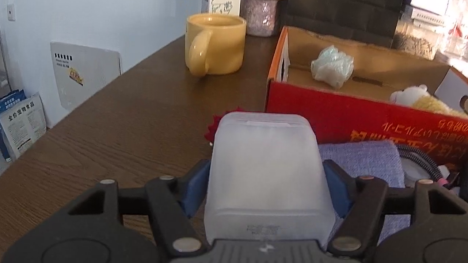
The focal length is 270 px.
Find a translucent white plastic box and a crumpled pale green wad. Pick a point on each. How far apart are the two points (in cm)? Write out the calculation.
Translucent white plastic box: at (267, 168), depth ≈ 11.8 cm
Crumpled pale green wad: at (331, 68), depth ≈ 40.3 cm
Difference across the image ≈ 12.3 cm
Depth difference = 40.3 − 11.8 = 28.5 cm
Total distance = √(difference across the image² + depth difference²) = √(12.3² + 28.5²) = 31.0 cm
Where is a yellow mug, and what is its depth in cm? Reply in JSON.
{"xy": [216, 44], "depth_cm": 39.0}
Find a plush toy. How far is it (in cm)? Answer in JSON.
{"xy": [415, 99], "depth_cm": 32.1}
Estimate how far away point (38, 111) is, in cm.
105.4
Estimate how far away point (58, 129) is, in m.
0.243
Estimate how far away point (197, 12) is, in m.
0.746
